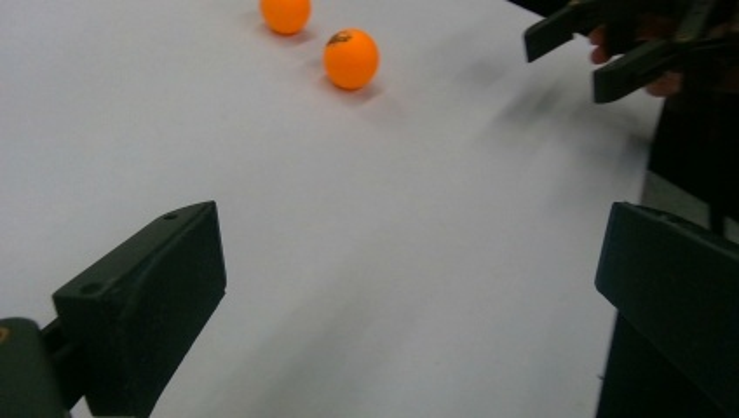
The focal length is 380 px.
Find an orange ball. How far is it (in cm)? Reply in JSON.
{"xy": [349, 53], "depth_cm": 25.3}
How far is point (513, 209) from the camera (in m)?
0.240
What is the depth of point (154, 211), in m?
0.184
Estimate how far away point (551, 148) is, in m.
0.291
